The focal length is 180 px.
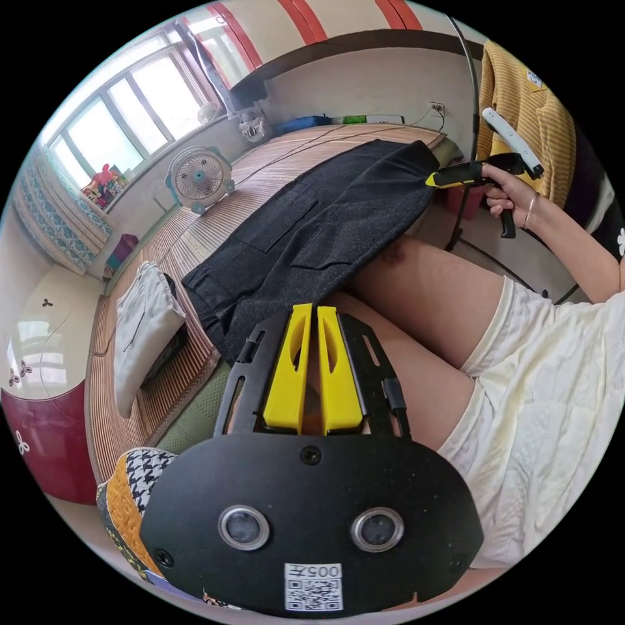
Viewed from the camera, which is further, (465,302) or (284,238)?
(284,238)

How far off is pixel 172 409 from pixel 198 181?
0.98 meters

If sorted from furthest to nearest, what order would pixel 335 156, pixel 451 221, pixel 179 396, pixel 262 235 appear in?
pixel 451 221, pixel 335 156, pixel 262 235, pixel 179 396

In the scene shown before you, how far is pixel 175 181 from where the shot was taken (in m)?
0.59

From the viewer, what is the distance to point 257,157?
41.03 inches

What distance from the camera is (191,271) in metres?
0.48

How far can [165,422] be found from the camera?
0.33 meters

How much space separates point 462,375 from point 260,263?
48.1cm

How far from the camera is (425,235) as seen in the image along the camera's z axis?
1002mm

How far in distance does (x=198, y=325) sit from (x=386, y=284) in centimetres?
44.5

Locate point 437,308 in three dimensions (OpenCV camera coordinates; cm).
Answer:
(18.1, -1.4, 23.7)

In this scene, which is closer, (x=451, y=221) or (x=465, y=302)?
(x=465, y=302)

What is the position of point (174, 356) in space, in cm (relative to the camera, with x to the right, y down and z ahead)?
(-39.2, 10.7, 41.4)

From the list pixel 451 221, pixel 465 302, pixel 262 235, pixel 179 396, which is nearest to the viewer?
pixel 465 302

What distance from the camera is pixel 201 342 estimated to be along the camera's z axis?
0.40 m

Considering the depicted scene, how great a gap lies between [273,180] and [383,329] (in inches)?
32.01

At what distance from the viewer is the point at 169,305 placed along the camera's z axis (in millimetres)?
338

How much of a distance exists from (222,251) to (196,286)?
0.463 ft

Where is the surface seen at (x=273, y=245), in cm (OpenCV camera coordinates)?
(-11.1, -19.5, 46.3)

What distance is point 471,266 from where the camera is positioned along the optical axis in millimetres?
222

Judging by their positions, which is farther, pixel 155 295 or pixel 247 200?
pixel 247 200

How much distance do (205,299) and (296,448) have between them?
46.2 centimetres

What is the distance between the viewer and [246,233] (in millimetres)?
517
